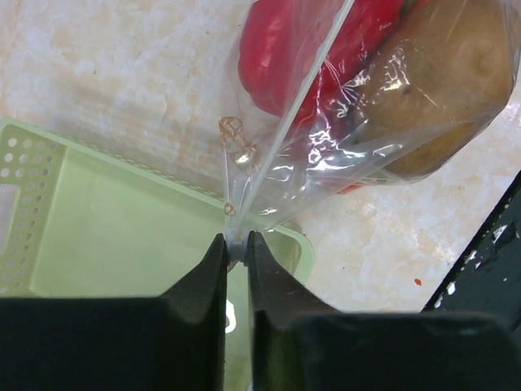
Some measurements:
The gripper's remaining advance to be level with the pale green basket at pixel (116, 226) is 14 centimeters.
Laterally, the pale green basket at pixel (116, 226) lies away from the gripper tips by 13 centimeters to the left.
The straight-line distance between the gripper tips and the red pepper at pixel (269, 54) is 9 centimeters.
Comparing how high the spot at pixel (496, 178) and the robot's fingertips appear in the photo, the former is higher.
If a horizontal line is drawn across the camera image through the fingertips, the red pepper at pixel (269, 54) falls above it.
